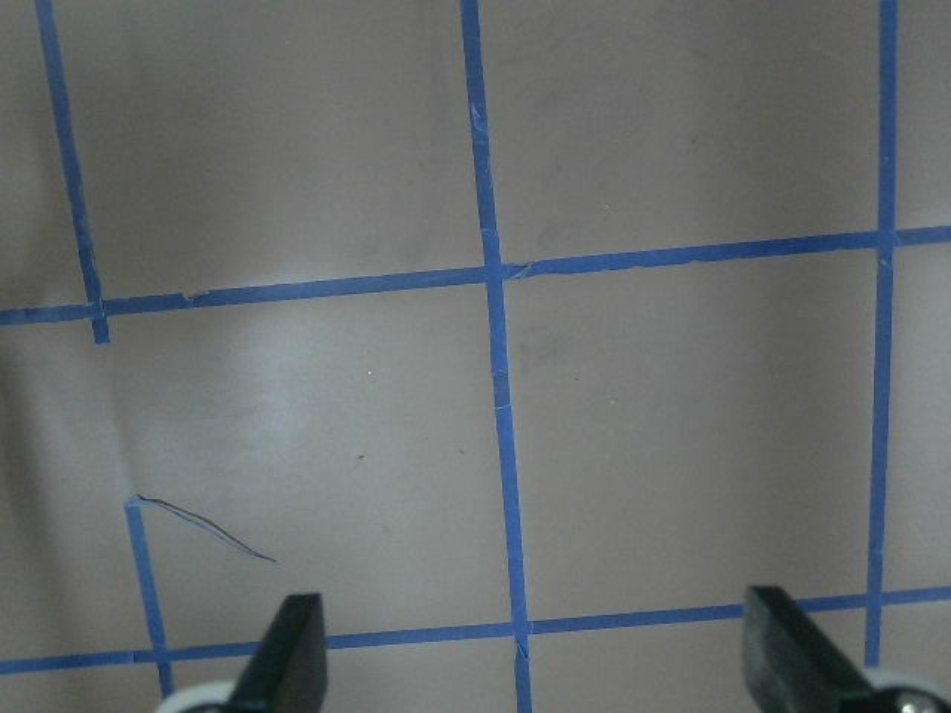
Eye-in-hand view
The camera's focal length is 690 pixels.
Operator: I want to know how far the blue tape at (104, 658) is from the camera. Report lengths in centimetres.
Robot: 47.3
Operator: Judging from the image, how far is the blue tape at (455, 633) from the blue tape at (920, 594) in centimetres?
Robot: 31.6
